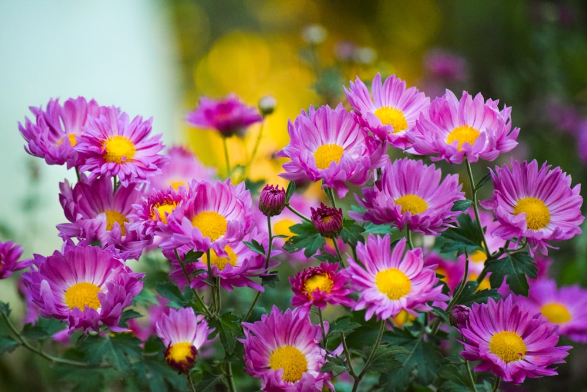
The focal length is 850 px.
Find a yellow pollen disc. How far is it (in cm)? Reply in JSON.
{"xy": [289, 362], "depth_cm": 37.6}
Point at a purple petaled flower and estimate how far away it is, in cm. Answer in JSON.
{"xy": [83, 286], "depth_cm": 38.2}
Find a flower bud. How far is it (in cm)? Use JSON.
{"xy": [327, 220], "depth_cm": 37.4}
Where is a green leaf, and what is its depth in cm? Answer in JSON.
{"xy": [513, 271], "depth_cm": 39.5}
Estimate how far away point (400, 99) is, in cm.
40.9
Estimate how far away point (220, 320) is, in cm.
39.0
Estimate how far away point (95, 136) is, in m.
0.391
